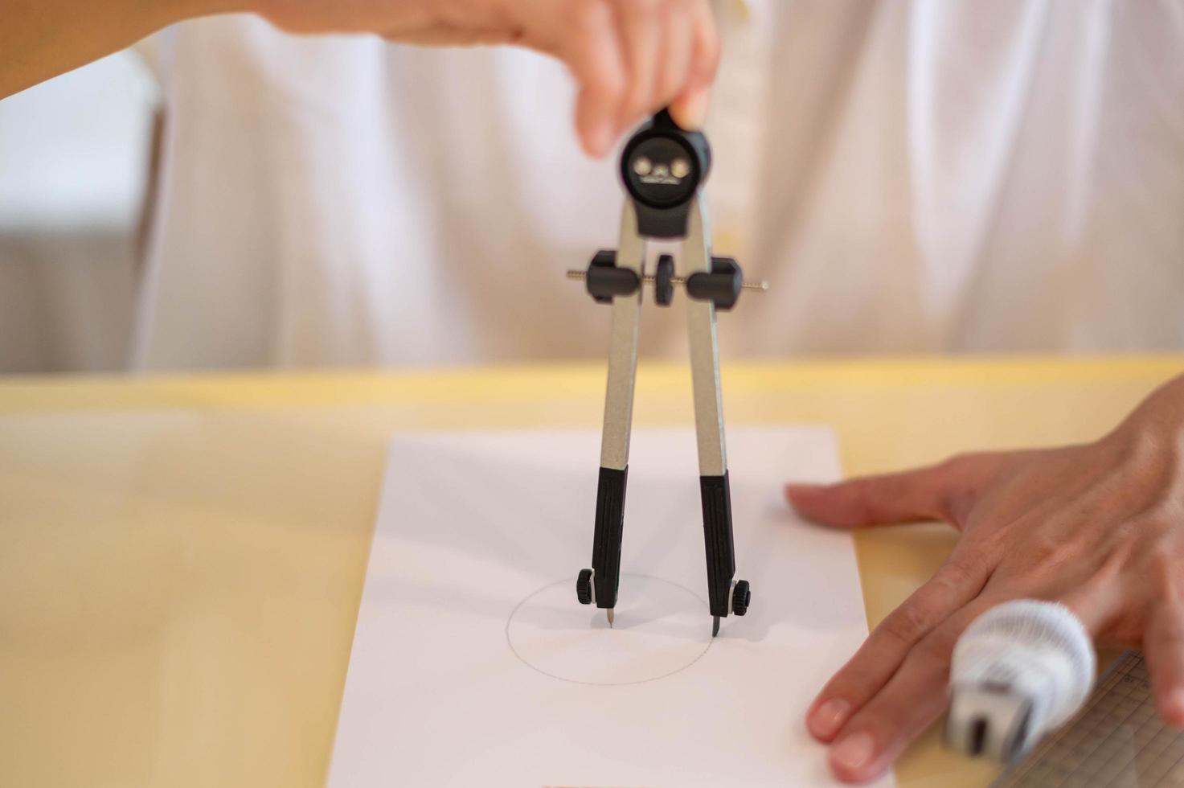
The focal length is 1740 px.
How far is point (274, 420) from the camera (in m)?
0.693
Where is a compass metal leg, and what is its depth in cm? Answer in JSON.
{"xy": [708, 423], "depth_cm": 52.7}
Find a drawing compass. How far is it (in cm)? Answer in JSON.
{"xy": [710, 292], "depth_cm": 51.0}
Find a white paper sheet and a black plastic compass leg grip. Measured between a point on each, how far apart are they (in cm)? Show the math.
White paper sheet: at (552, 655), depth ≈ 55.7 cm
Black plastic compass leg grip: at (718, 540), depth ≈ 54.1 cm
Offset across the image ≈ 6.4 cm
Depth offset = 55.7 − 54.1 = 1.6 cm
Total distance = √(offset across the image² + depth offset²) = √(6.4² + 1.6²) = 6.6 cm
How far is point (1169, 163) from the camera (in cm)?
79.5
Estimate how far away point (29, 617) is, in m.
0.589
